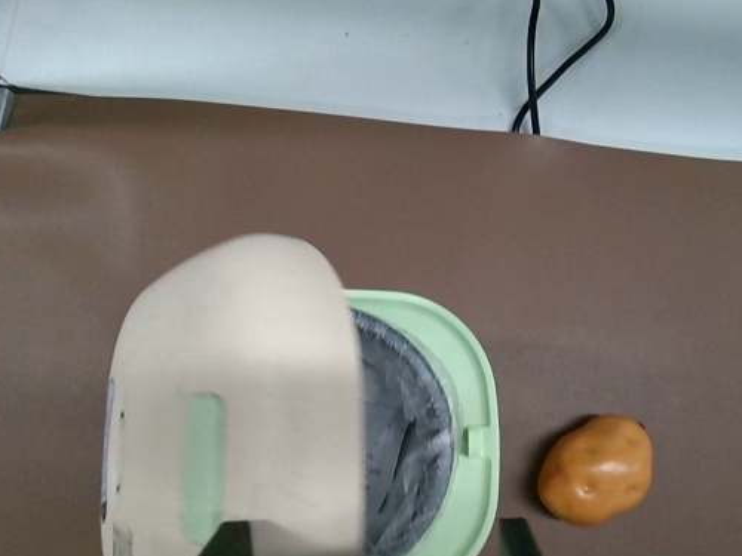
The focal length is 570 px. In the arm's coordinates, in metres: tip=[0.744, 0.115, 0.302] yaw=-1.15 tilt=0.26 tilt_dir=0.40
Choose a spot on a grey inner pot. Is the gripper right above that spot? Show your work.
Grey inner pot: at (405, 447)
Where the gripper would land: (380, 526)
Error right in the picture ≈ 0.003 m
Error up in the picture ≈ 0.013 m
Picture right, in the arm's axes = (cos(yaw), sin(yaw)) = (cos(-1.15), sin(-1.15)) = (0.408, -0.913)
Picture up, in the arm's axes = (-sin(yaw), cos(yaw)) = (0.913, 0.408)
Move = error right · picture right + error up · picture up = 0.003 · (0.408, -0.913) + 0.013 · (0.913, 0.408) = (0.013, 0.003) m
Target = tip + move = (0.744, 0.115) + (0.013, 0.003) = (0.757, 0.118) m
Distance to move = √(0.013² + 0.003²) = 0.013 m
Lined up (within 0.02 m)? 0.013 < 0.02, so yes
